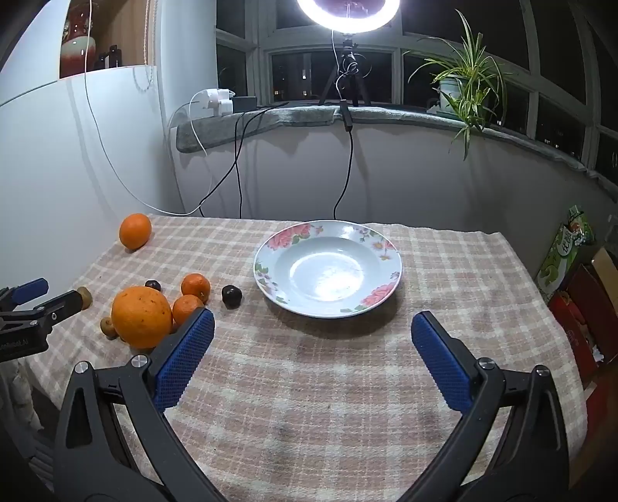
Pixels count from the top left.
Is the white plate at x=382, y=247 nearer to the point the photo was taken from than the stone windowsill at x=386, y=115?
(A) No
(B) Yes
(B) Yes
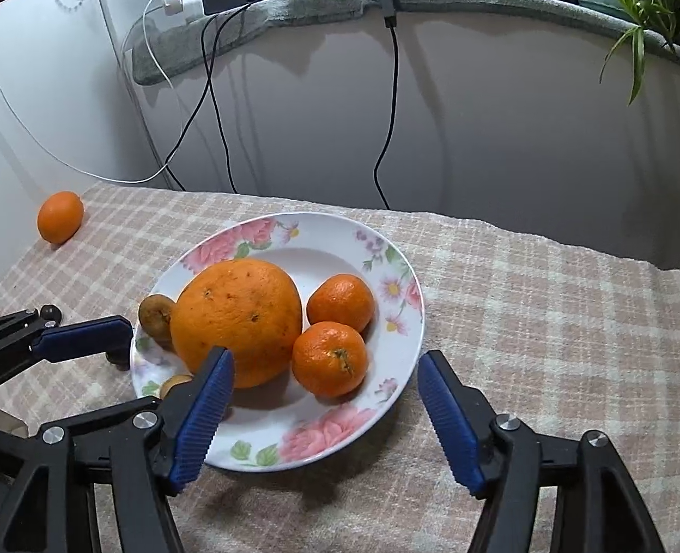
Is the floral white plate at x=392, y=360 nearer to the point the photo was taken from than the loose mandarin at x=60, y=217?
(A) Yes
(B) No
(A) Yes
